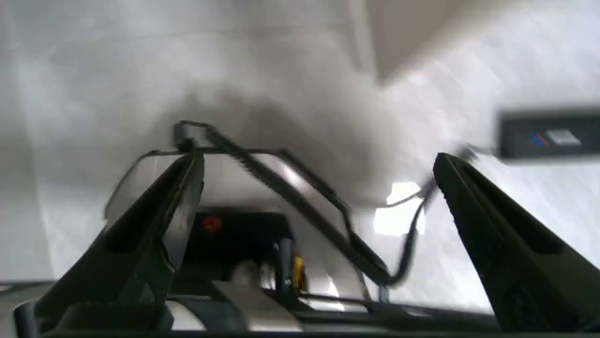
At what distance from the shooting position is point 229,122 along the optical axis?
692 millimetres

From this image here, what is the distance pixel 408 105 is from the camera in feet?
2.03

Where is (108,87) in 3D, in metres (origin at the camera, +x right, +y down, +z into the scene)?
(-0.454, -0.193, 0.725)

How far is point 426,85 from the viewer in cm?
60.2

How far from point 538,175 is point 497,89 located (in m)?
0.18

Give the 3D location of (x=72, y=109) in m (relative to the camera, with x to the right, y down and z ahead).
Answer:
(-0.564, -0.148, 0.757)

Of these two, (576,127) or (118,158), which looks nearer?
(576,127)

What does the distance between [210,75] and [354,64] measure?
1.027 feet

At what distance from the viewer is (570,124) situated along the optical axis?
0.56 meters

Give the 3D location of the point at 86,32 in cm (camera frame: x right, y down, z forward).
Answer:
(-49.0, -31.5, 70.0)

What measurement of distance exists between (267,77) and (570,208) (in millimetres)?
655

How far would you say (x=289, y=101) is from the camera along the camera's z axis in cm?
65.9

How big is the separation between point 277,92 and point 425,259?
1.576 ft

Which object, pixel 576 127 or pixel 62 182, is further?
pixel 62 182

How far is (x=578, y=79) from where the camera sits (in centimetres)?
55.5

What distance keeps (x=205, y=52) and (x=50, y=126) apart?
1.567ft

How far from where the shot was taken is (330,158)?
2.211ft

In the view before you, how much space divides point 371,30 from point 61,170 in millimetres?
860

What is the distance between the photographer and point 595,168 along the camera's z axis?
1.850 ft

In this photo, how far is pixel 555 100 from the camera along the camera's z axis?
566 millimetres
